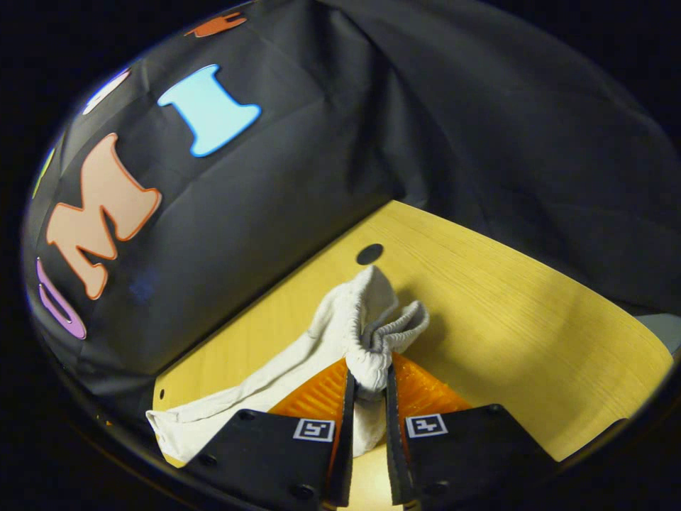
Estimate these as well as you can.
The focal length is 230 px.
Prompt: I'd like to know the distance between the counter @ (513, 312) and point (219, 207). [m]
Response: 0.507

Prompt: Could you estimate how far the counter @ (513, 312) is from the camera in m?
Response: 0.150

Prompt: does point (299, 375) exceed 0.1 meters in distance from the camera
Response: Yes.

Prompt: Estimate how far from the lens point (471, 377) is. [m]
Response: 0.130

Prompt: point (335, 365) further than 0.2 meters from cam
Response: No.

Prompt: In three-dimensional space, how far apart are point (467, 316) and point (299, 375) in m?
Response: 0.190

